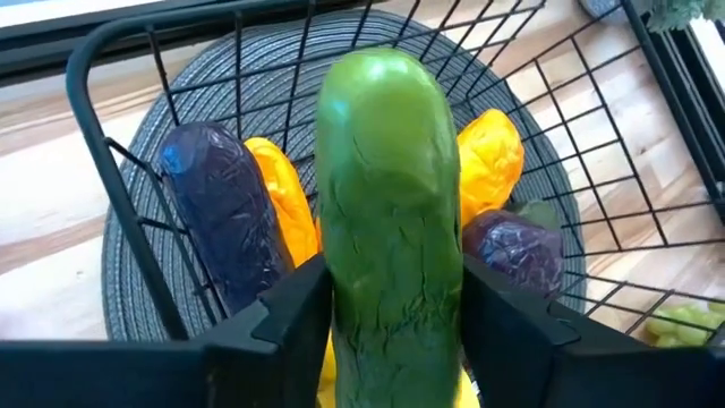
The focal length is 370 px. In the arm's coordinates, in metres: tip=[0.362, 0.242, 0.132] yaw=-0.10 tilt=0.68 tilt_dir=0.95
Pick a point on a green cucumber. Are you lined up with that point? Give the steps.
Green cucumber: at (390, 215)
Spot straight below the gripper: (399, 271)
Error right in the picture: about -0.015 m
Error up in the picture: about 0.011 m
Picture right, in the arm's axes = (cos(yaw), sin(yaw)) = (cos(-0.10), sin(-0.10)) = (0.995, -0.100)
Picture up, in the arm's axes = (-sin(yaw), cos(yaw)) = (0.100, 0.995)
Move = error right * picture right + error up * picture up = -0.015 * (0.995, -0.100) + 0.011 * (0.100, 0.995) = (-0.014, 0.012) m
New position = tip + move = (0.362, 0.242) + (-0.014, 0.012) = (0.348, 0.254) m
Distance to move = sqrt((-0.014)^2 + 0.012^2) = 0.018 m
Lined up (within 0.02 m)? 0.018 < 0.02, so yes
